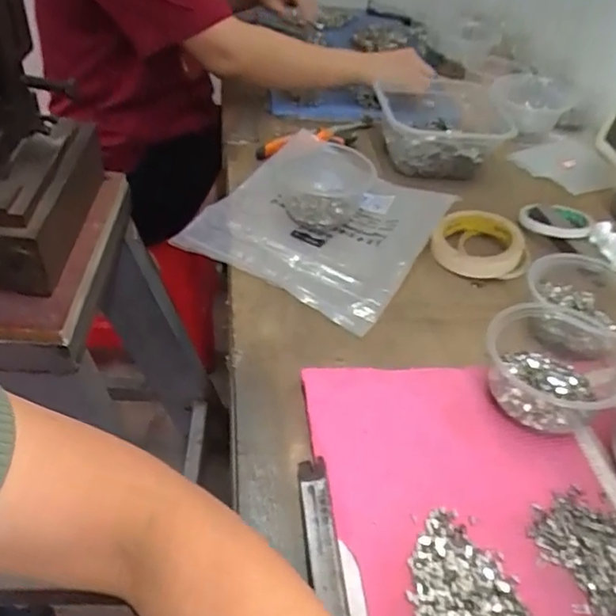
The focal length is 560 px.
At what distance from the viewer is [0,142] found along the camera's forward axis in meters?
0.52

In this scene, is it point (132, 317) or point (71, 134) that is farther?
point (132, 317)

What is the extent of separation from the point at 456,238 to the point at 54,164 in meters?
0.46

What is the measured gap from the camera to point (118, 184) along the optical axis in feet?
2.35

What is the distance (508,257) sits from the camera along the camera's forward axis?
597 mm

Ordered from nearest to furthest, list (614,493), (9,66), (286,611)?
(286,611), (614,493), (9,66)

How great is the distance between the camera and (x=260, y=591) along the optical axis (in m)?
0.28

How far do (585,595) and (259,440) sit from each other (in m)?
0.25

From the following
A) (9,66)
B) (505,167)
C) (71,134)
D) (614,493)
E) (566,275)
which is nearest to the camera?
(614,493)

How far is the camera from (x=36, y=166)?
23.70 inches

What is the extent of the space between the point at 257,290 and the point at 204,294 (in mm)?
861

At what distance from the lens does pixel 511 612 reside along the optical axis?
353 mm

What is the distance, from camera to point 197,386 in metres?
1.10

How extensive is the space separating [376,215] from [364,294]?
138mm

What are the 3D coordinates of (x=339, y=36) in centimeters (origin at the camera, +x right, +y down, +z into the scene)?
(5.6, -48.6, 100.9)

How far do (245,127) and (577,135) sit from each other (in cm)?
53.3

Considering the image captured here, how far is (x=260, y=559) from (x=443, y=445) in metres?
0.20

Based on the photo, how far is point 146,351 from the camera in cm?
102.9

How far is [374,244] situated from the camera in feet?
2.07

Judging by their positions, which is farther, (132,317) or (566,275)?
(132,317)

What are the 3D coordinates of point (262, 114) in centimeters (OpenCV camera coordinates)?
(-6.9, -29.3, 85.0)

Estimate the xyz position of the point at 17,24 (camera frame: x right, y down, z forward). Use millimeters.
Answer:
(-255, -249, 495)

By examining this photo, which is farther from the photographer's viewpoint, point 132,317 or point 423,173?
point 132,317
